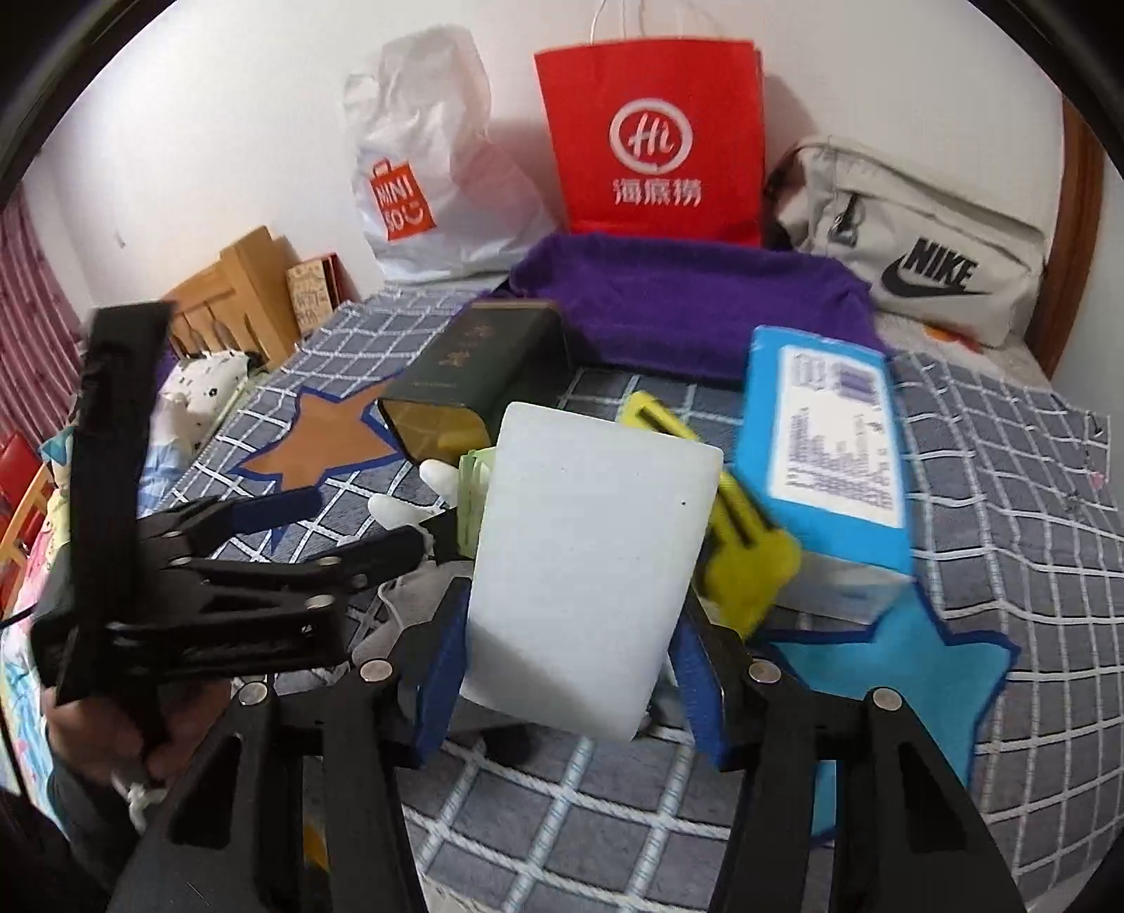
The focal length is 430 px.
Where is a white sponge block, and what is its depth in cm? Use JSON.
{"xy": [591, 576], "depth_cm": 9.8}
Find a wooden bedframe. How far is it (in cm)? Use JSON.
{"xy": [232, 296], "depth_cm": 75.4}
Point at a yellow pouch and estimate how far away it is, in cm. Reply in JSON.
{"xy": [738, 562], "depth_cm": 13.5}
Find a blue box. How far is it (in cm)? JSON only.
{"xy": [830, 450], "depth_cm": 17.2}
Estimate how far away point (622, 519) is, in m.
0.099
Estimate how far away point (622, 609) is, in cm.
9.7
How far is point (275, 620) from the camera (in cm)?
9.3
